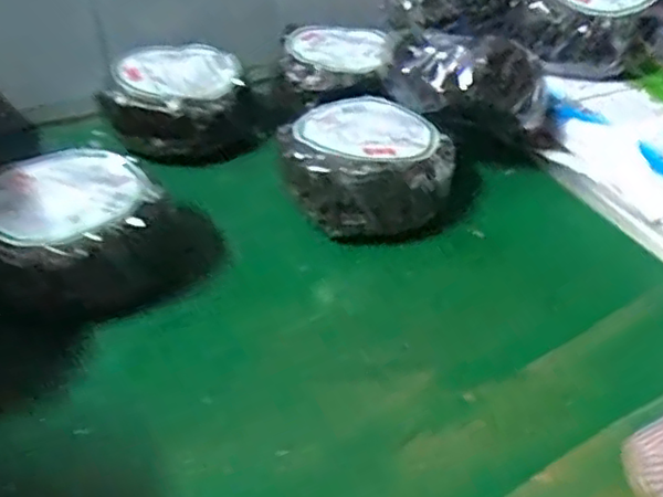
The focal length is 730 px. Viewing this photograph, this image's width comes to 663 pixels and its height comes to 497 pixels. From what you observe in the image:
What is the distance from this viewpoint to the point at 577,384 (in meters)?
0.62

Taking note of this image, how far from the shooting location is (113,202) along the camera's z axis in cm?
66.1

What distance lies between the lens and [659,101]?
0.87m

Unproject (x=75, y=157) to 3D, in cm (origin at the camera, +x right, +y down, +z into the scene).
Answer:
(-25.3, -9.0, 71.5)

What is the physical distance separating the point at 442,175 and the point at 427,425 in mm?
283

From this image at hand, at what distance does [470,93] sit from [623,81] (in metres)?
0.24

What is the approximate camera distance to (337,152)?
28.06 inches

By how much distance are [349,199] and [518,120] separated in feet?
0.75

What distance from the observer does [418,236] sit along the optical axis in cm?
76.8

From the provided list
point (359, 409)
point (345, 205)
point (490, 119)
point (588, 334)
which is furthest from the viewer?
point (490, 119)

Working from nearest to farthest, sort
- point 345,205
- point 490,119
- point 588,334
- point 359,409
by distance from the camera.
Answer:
point 359,409 → point 588,334 → point 345,205 → point 490,119

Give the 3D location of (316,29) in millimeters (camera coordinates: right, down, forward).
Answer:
(-20, -300, 992)

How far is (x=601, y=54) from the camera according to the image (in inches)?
34.77

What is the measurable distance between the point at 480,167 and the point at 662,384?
1.106 feet

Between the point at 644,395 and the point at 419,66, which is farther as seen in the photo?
the point at 419,66

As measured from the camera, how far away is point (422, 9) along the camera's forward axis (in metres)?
0.98

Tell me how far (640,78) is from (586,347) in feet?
1.37

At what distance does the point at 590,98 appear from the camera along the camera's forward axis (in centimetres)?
88.6

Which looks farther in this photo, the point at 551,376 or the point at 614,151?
the point at 614,151

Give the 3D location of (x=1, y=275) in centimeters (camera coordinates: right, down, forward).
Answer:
(-26.9, 2.2, 59.0)

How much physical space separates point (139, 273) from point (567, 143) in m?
0.52

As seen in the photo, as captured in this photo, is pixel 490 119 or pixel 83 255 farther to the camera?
pixel 490 119

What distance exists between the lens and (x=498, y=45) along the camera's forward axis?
77.7 cm
